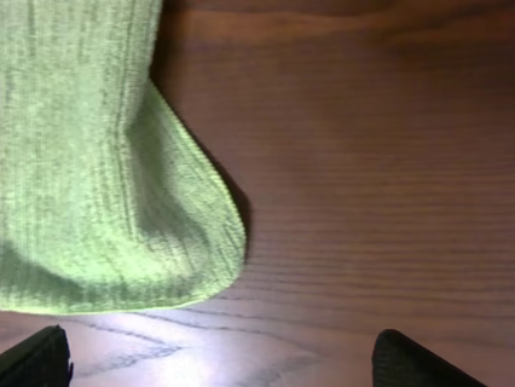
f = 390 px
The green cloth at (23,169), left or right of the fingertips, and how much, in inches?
Measured sideways from the fingers, the position of the green cloth at (23,169) is 4.8 in left.
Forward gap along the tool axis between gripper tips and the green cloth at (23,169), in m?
Moving straight along its axis, the tool tip reaches the level of the green cloth at (23,169) after 0.161 m.
